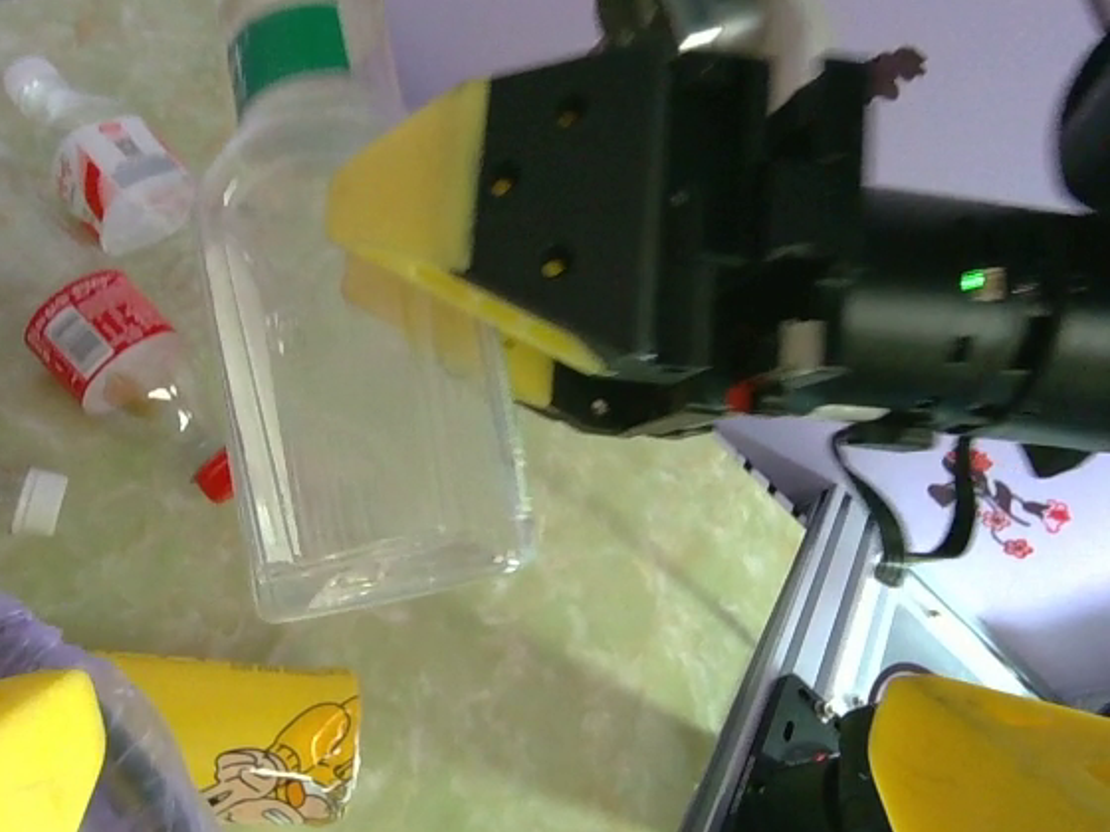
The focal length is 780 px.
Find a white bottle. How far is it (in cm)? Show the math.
Location: (121, 181)
Opposite edges: (55, 181), (134, 114)
Span in the image = √((134 − 55)² + (181 − 114)²) = 104 px
Physical span ≈ 6.0 cm
Distance = focal length × physical span / span in the image = 780 × 6.0 / 104 = 45.0 cm
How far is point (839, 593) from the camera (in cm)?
64.0
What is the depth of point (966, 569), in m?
0.691
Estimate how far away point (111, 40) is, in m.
0.567
